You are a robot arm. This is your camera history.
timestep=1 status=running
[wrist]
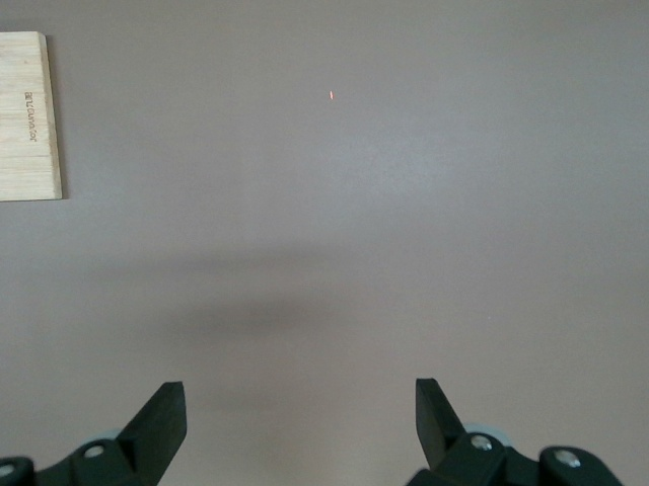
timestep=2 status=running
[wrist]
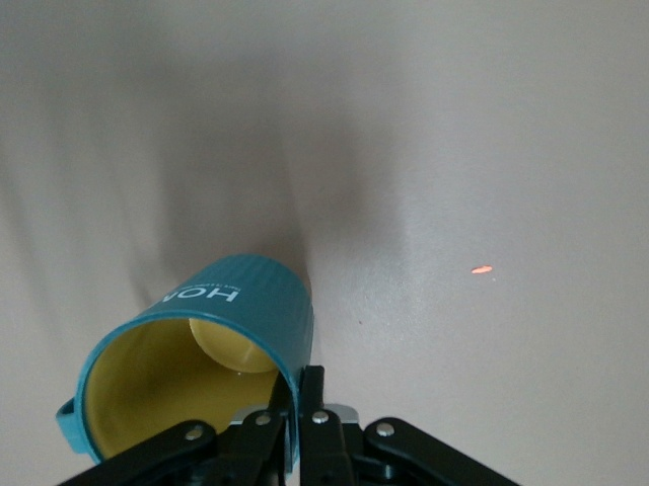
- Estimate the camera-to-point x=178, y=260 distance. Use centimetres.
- Depth: 23.6 centimetres.
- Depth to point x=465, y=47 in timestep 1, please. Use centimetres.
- Looks like 55.9 centimetres.
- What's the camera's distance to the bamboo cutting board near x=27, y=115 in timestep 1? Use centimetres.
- Maybe 56.3 centimetres.
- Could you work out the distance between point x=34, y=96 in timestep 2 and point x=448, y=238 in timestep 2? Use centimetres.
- ~24.8 centimetres
